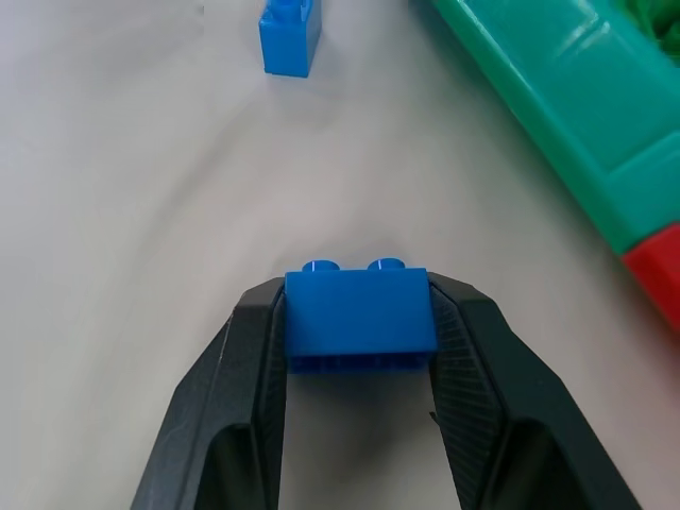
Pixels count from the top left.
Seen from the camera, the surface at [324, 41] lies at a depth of 15 centimeters.
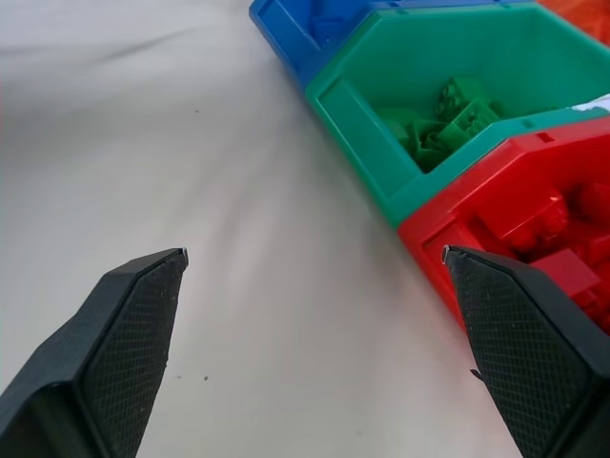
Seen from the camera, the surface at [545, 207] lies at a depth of 16 centimeters.
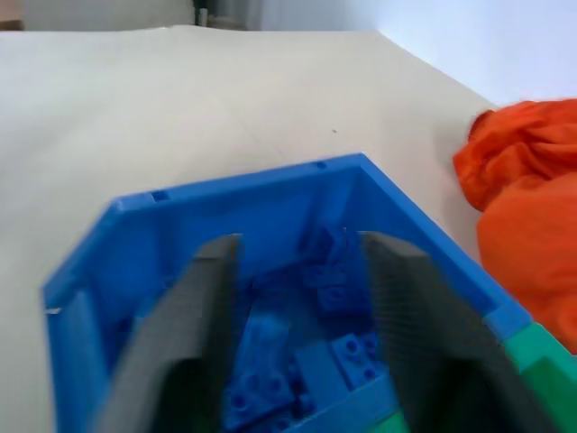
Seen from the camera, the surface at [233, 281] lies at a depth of 8 centimeters.
